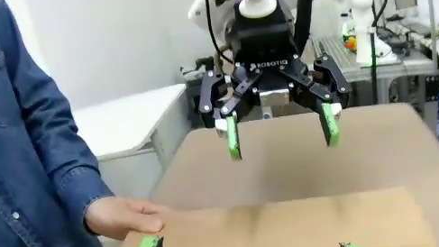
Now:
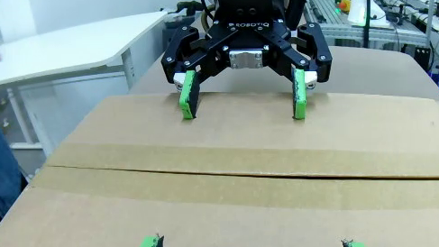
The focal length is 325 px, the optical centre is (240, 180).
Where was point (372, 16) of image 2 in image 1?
[379, 54]
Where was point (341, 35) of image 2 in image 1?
[352, 78]
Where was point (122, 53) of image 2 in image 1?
[151, 134]
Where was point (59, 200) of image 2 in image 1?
out of view
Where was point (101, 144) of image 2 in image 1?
out of view
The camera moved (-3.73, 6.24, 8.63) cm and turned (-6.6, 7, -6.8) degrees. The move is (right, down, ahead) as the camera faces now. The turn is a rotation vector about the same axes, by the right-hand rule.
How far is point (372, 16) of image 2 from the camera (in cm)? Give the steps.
Same point in image 1: (379, 54)
Lens distortion: too large to triangulate
Depth by eye ≈ 125.0 cm
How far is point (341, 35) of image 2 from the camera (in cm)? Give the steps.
Same point in image 1: (352, 78)
Lens distortion: too large to triangulate
Depth by eye ≈ 123.2 cm
